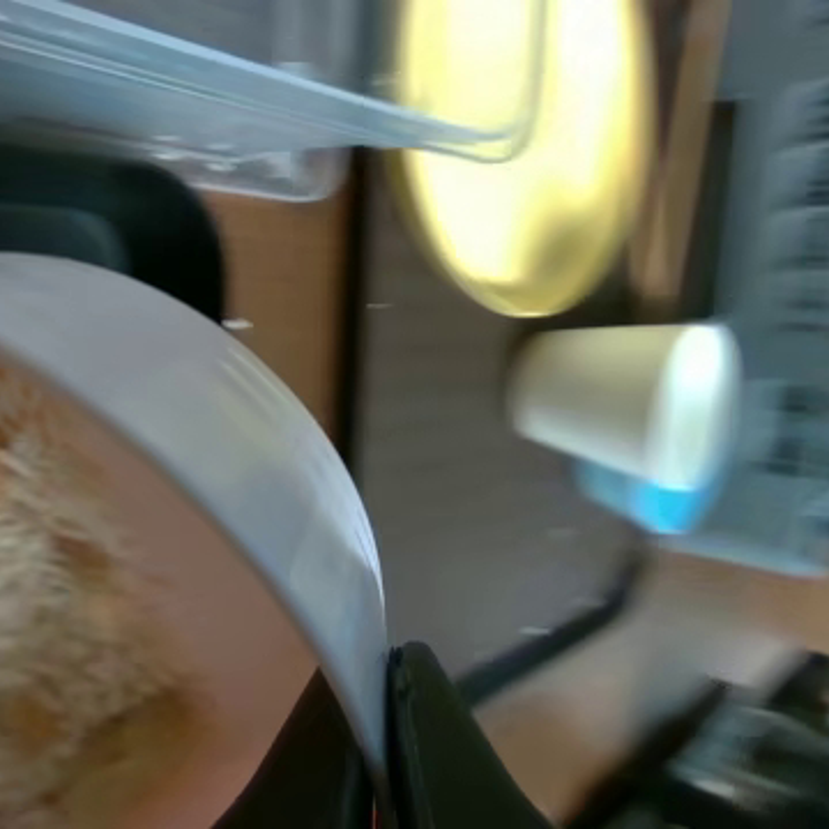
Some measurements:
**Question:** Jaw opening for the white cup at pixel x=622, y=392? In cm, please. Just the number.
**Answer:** 6.7

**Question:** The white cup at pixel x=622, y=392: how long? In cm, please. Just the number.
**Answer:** 11.9

